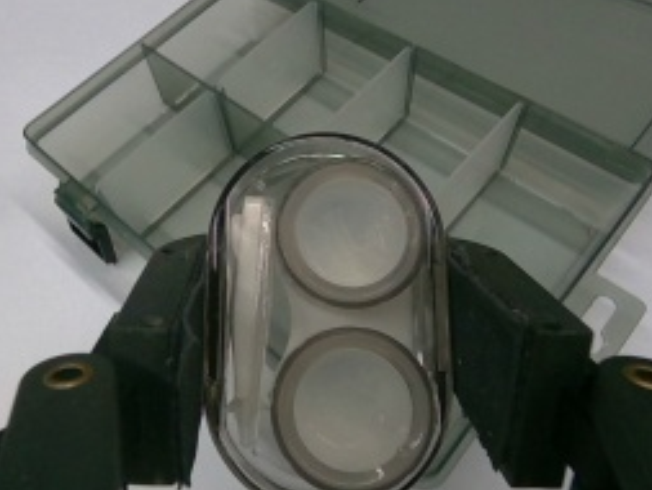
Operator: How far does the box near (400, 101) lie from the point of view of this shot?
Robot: 24.3 cm
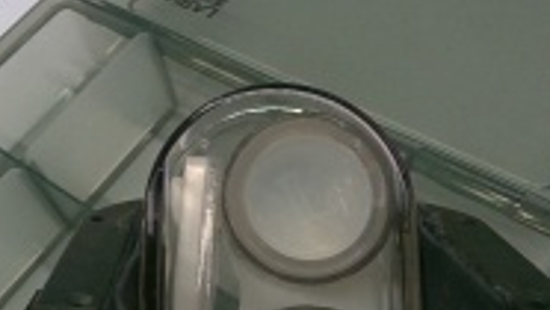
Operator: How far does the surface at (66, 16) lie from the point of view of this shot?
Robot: 23.6 cm
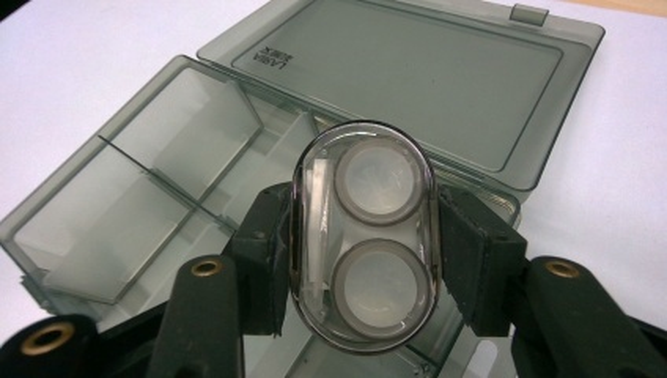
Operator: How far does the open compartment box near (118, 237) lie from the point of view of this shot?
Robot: 16.0 cm
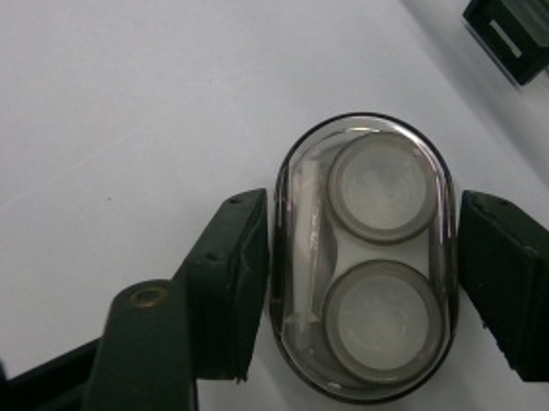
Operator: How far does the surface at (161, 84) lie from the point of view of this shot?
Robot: 12.4 cm
